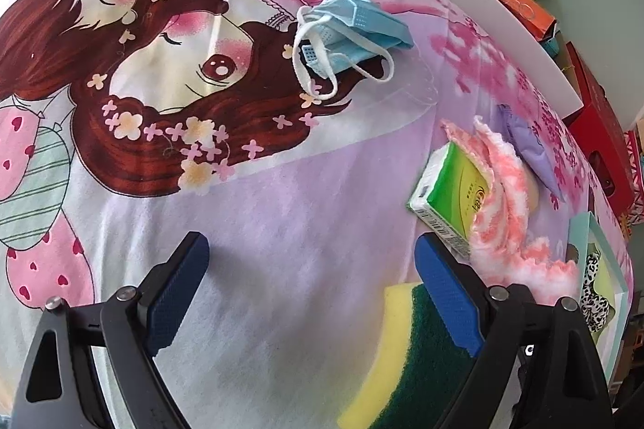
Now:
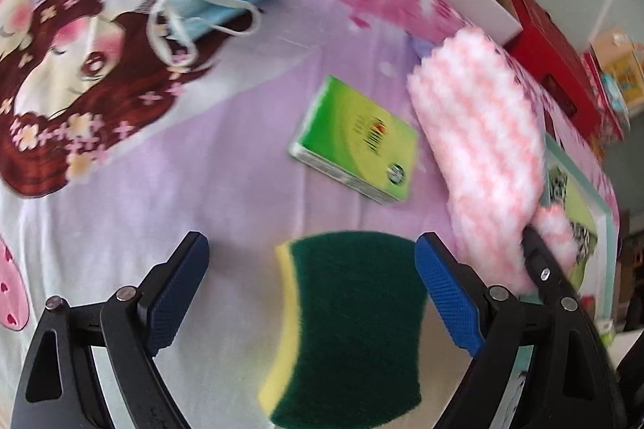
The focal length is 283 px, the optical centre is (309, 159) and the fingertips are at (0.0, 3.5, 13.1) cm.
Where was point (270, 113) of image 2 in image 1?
[396, 163]
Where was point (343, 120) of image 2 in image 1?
[459, 184]
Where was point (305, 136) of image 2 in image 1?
[431, 193]
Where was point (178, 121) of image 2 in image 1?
[313, 153]
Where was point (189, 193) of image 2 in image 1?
[319, 227]
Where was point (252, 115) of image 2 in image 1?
[382, 163]
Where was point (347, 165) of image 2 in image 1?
[457, 225]
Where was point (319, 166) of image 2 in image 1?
[431, 221]
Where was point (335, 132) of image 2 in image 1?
[453, 194]
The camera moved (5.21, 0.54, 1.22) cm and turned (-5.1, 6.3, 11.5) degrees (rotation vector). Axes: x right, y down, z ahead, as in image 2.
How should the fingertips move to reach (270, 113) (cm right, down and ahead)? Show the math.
Same point in image 1: (396, 163)
Lens distortion: small
With the camera's turn undone = (396, 163) rotated by (5.1, -6.3, -11.5) degrees = (360, 124)
Parallax in x = 360 - 270 = 90 px
Pixels from centre = 360 - 309 = 51 px
Depth = (focal length * move right - pixels from centre * move ahead) / parallax = (283 * 5.21 - 51 * 1.22) / 90 = (1474.43 - 62.22) / 90 = 1412.21 / 90 = 15.7 cm
Right of the camera = (x - centre x) * depth / focal length = (270 - 309) * 15.7 / 283 = -2.2 cm
Down from the camera = (y - centre y) * depth / focal length = (113 - 159) * 15.7 / 283 = -2.6 cm
Offset = (right, down, depth) - fingertips = (-2.2, -2.6, 15.7) - (0.0, 3.5, 13.1) = (-2.2, -6.1, 2.6) cm
Is that point where the fingertips would close? no
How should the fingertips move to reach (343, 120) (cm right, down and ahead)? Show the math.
Same point in image 1: (459, 184)
Lens distortion: too large to triangulate
Depth by eye ~ 14.1 cm
Right of the camera = (x - centre x) * depth / focal length = (343 - 309) * 14.1 / 283 = 1.7 cm
Down from the camera = (y - centre y) * depth / focal length = (120 - 159) * 14.1 / 283 = -1.9 cm
Offset = (right, down, depth) - fingertips = (1.7, -1.9, 14.1) - (0.0, 3.5, 13.1) = (1.7, -5.4, 1.0) cm
Is that point where the fingertips would close? no
